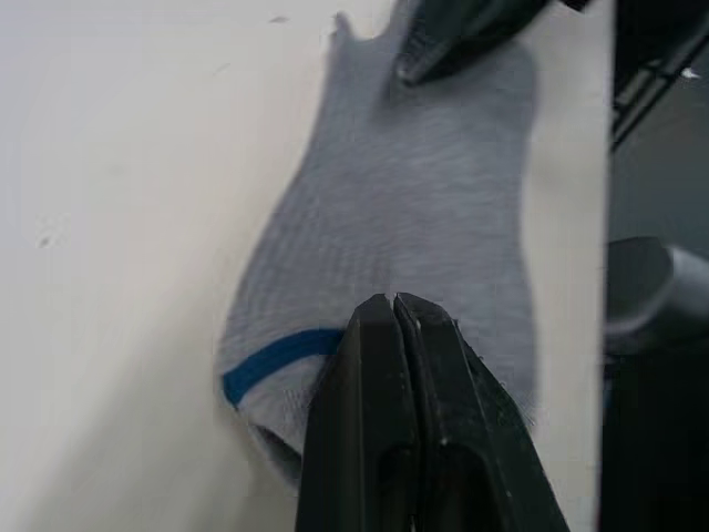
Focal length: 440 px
Check if the point at (581,318) is closer to camera than the point at (309,354). Answer: no
Which is further into the scene, the grey sock at (388,200) or the point at (448,85)? Answer: the point at (448,85)
How far away from the viewer does the point at (291,310) sit in centimetres? Answer: about 10.2 cm
which of the point at (521,95) and the point at (201,420) does the camera see from farther away Answer: the point at (521,95)
What is the distance between the camera and the point at (490,241) in centimetres? Answer: about 13.2 cm
Judging from the image, how far is the point at (448,85) from the grey sock at (388,200) in centimetres? Answer: about 6.7 cm
